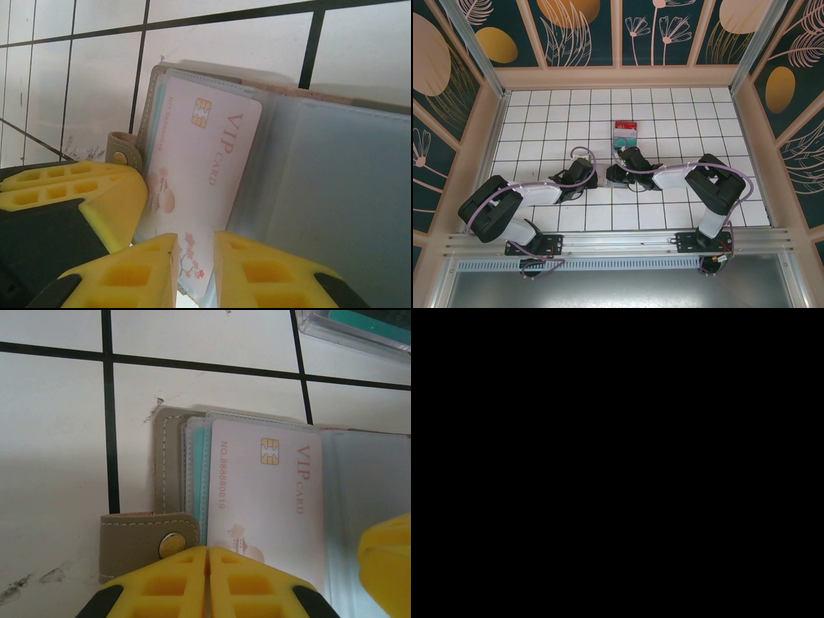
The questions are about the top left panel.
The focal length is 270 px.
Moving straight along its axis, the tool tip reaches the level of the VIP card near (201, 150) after 3.3 cm.
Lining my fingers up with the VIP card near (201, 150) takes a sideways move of 0.2 cm right.
